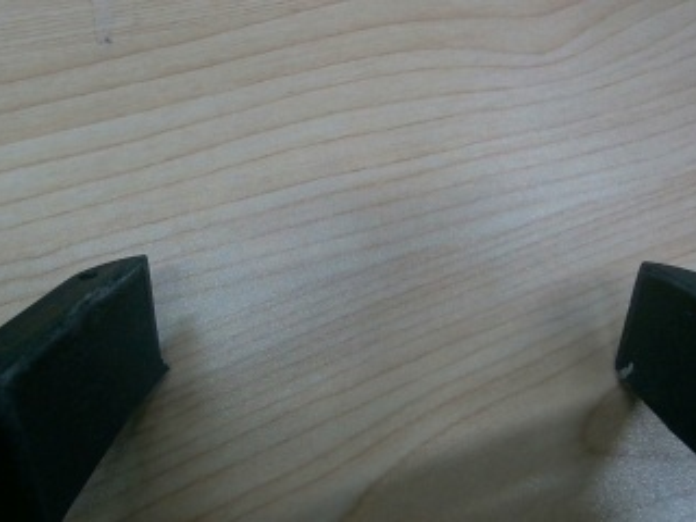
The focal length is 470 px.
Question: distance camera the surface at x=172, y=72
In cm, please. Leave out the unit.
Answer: 12.8

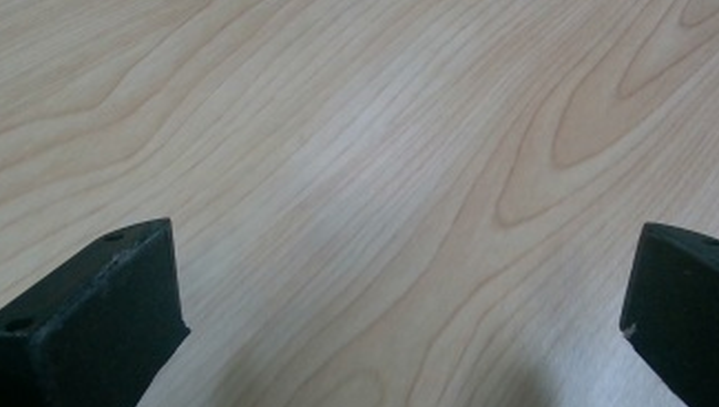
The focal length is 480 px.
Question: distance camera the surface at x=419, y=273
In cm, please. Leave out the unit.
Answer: 12.5

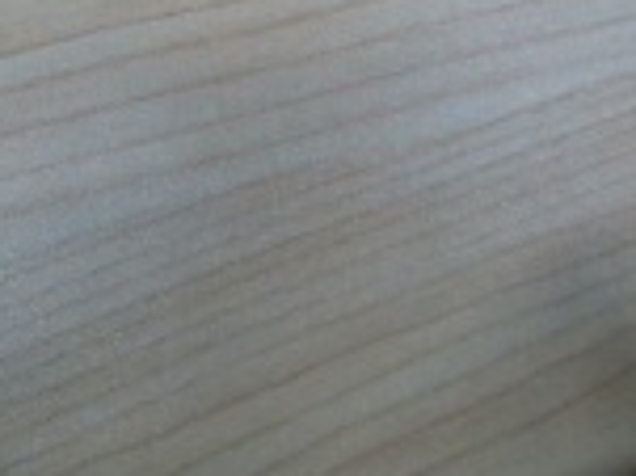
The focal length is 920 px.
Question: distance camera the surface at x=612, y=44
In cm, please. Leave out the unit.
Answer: 12.2

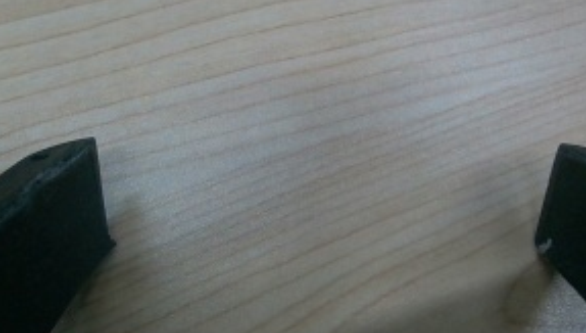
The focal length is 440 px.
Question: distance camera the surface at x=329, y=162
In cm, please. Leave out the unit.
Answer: 10.4

